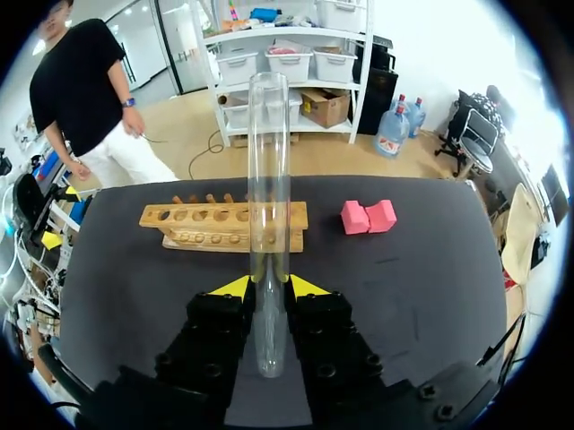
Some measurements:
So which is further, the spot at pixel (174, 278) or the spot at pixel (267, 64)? The spot at pixel (267, 64)
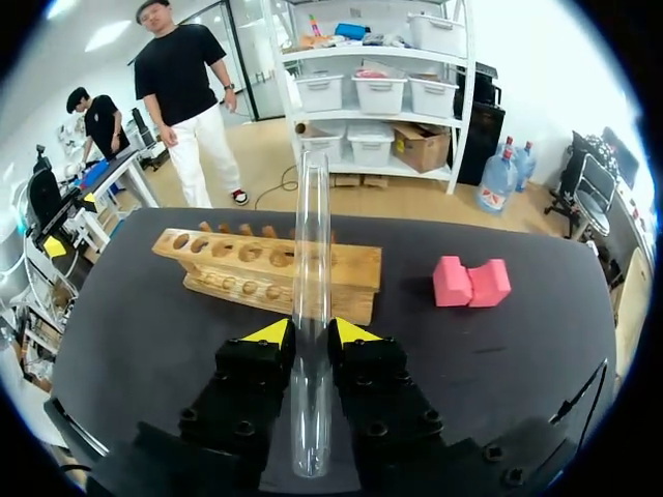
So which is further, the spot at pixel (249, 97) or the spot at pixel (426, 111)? The spot at pixel (249, 97)
